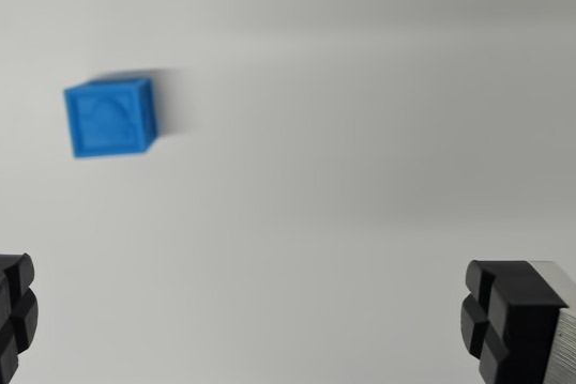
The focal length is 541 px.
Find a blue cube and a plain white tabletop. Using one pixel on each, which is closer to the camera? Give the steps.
Blue cube: pixel (110, 115), depth ≈ 40.5 cm
Plain white tabletop: pixel (360, 85), depth ≈ 45.2 cm
Comparison: 40.5 < 45.2
Answer: blue cube
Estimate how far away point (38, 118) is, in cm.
45.6
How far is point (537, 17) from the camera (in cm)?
44.2
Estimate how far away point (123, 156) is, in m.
0.46
